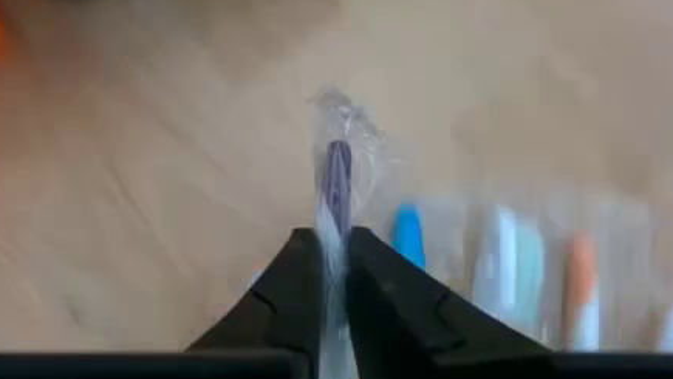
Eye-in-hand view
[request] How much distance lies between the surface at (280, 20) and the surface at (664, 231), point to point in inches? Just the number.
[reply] 5.2
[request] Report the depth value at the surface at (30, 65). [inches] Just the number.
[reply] 6.1
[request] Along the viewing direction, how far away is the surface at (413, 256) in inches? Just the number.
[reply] 5.6
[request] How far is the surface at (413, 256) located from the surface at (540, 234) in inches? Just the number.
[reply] 1.5
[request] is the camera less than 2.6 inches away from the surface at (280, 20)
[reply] No
